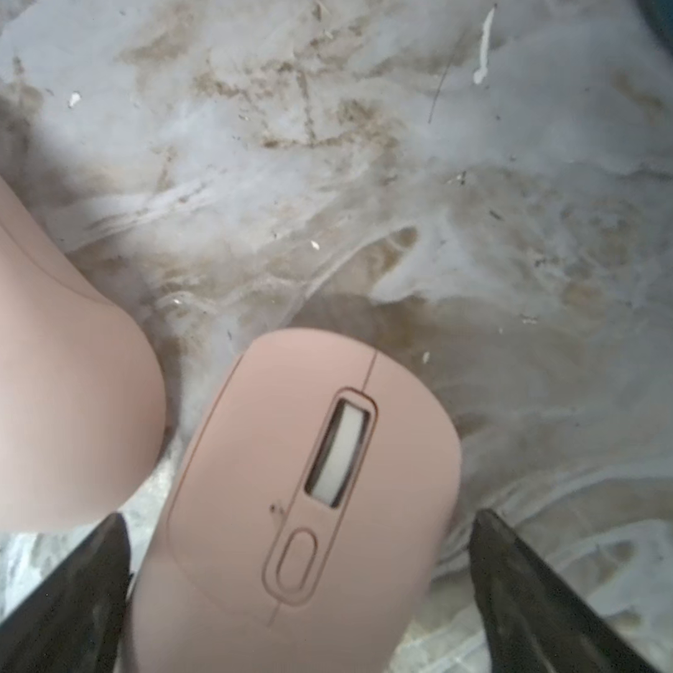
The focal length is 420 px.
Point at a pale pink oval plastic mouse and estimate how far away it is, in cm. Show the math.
Location: (293, 552)
Endpoints: (176, 479), (429, 577)
Apparent span = √((429 − 176)² + (577 − 479)²) = 271 px
True span ≈ 5.5 cm
Distance from the camera = focal length × true span / apparent span = 420 × 5.5 / 271 = 8.5 cm
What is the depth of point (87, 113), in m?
0.115
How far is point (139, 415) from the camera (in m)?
0.102
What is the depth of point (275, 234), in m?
0.112
